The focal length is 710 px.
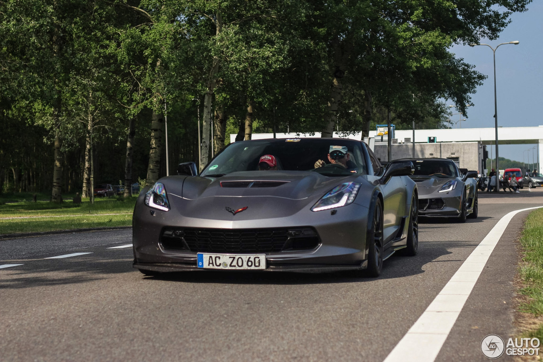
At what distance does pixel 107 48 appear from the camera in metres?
30.3

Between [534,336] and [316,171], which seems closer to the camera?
[534,336]

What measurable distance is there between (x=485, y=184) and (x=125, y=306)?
181 ft

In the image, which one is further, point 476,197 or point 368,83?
point 368,83

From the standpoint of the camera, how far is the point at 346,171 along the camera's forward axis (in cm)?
725

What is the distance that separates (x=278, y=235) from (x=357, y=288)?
81cm

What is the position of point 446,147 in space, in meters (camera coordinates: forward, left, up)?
(65.06, -16.15, 3.05)

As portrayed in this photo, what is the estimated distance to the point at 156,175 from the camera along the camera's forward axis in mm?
32031

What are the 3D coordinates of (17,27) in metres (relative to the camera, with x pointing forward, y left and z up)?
(25.89, 9.34, 5.64)

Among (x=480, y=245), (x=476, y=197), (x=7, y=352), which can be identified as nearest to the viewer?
(x=7, y=352)

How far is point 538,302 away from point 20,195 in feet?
189

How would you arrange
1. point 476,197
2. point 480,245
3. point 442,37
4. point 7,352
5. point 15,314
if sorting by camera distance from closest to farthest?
point 7,352 → point 15,314 → point 480,245 → point 476,197 → point 442,37

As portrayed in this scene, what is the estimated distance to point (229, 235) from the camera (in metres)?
5.88

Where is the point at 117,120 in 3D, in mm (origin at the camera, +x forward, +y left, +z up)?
(46375, 10113, 3990)

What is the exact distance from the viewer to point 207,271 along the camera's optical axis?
696cm

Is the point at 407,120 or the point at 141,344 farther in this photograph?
the point at 407,120

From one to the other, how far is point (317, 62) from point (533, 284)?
29512 mm

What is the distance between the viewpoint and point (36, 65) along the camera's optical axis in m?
26.7

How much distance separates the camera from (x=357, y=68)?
37031 millimetres

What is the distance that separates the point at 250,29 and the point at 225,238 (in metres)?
21.8

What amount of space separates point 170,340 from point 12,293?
2.48 meters

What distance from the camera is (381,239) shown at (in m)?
6.88

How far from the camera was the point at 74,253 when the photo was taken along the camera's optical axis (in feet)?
31.2
